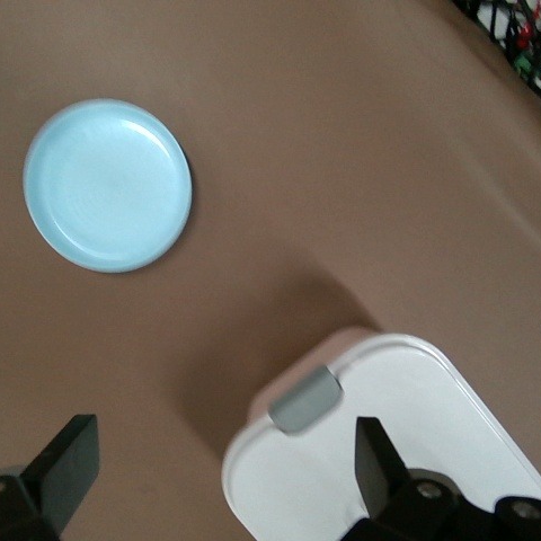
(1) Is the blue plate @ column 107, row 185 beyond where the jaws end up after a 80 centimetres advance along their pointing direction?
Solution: No.
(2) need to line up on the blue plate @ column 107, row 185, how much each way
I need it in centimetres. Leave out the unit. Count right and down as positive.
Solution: (-15.7, -13.5)
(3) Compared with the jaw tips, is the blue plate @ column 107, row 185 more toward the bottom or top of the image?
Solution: Top.
